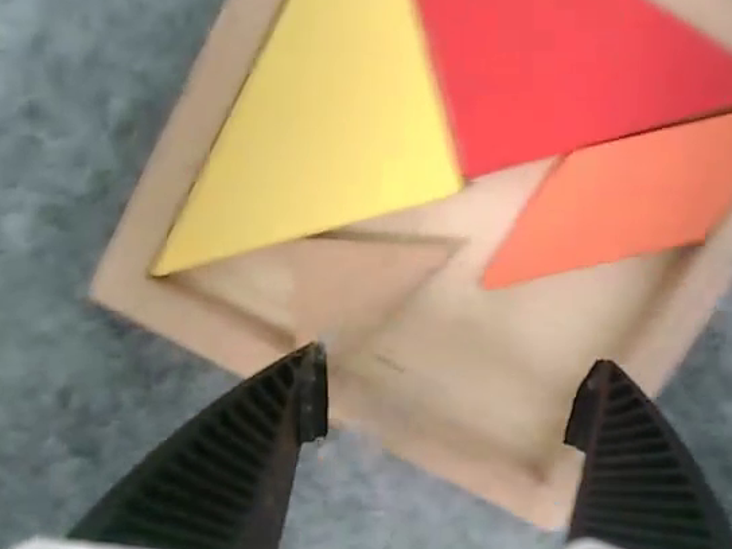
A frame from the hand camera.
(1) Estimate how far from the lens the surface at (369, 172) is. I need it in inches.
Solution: Roughly 5.0 in.
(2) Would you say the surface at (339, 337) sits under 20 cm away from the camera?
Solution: Yes.
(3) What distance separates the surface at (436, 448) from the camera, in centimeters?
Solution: Roughly 14.3 cm.
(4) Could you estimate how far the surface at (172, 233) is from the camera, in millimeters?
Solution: Roughly 132 mm.
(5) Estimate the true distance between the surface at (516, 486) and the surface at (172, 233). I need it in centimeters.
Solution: Roughly 9.8 cm.
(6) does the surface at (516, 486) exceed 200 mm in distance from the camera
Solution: No.
